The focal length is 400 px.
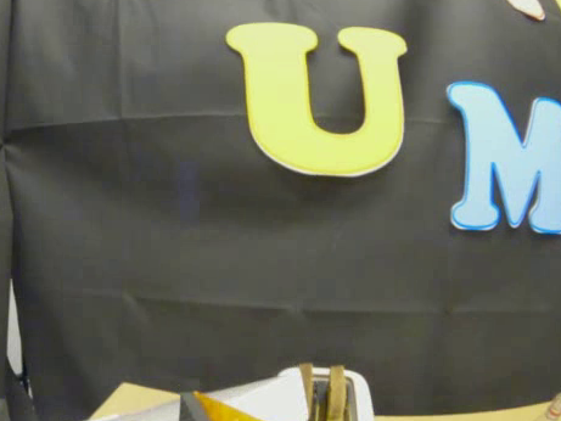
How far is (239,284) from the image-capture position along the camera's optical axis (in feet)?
2.352

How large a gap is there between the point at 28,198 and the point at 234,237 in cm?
46.7

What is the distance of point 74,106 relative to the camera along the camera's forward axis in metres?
0.706

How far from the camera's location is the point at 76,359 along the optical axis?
0.741 metres

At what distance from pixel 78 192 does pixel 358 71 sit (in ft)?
2.050

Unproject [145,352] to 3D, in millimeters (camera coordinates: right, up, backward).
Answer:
(-264, -342, -735)

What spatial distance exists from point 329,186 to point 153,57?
0.432 meters

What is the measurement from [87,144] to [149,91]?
18.0 cm

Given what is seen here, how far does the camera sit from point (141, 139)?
0.701 metres

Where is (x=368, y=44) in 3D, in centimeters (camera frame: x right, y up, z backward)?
(20.3, 33.8, -67.3)

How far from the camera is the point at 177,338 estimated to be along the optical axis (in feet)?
2.401

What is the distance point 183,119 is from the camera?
2.290 ft

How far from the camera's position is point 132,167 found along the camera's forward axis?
705mm

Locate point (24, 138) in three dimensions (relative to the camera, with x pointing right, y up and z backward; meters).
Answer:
(-0.551, 0.199, -0.715)

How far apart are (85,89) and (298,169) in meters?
0.470

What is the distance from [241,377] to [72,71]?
832 millimetres

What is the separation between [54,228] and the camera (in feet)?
2.349

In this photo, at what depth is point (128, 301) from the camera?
0.720m
